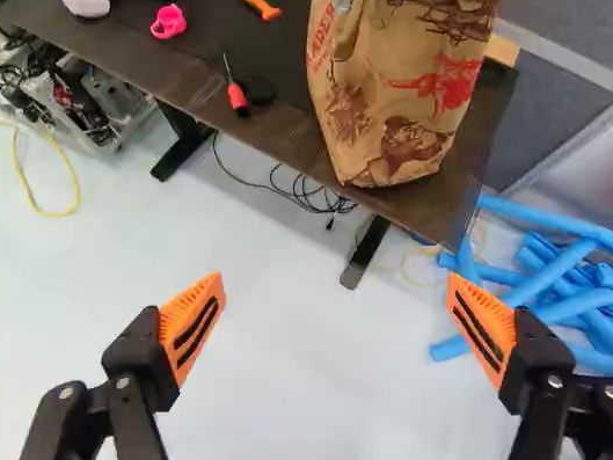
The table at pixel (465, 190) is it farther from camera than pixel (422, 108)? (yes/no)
Yes
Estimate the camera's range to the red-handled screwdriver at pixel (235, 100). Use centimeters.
49.7 cm
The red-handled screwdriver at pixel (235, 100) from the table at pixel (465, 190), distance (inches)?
17.2 in
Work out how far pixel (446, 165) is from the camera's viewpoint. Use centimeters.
47.9 cm
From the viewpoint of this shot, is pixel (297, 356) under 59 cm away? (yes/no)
No
